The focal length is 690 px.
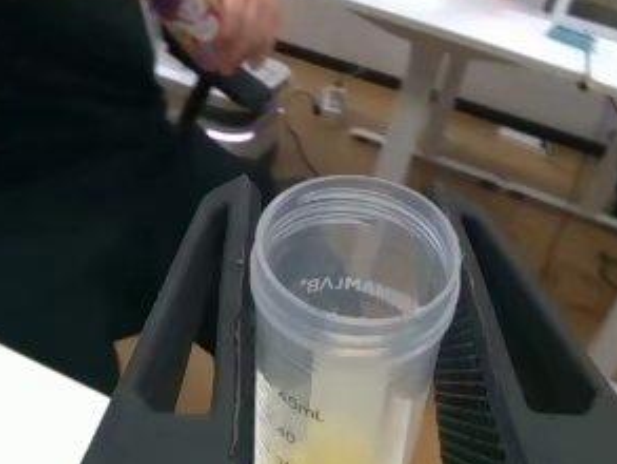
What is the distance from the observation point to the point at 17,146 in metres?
0.71

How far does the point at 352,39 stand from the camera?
3221 mm

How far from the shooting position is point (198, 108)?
1.09 m

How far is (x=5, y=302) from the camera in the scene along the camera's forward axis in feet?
2.11

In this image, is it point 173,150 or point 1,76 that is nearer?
point 1,76

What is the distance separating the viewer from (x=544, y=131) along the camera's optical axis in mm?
3049

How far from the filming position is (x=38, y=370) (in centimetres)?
39.3

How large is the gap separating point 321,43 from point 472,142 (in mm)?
924

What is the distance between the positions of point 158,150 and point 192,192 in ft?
0.21

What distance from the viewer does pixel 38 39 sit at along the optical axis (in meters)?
0.72

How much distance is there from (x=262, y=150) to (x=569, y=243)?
40.88 inches

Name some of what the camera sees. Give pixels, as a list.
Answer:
- open-topped tube [346, 387]

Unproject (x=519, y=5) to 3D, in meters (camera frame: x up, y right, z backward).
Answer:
(0.536, 0.498, -1.638)

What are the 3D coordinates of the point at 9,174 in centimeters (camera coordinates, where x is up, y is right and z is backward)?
(6.0, -31.3, -70.2)

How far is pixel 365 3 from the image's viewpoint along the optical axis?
1.34m

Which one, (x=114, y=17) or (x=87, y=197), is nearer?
(x=87, y=197)

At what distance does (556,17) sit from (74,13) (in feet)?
3.93

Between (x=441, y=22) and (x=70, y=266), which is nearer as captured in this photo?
(x=70, y=266)
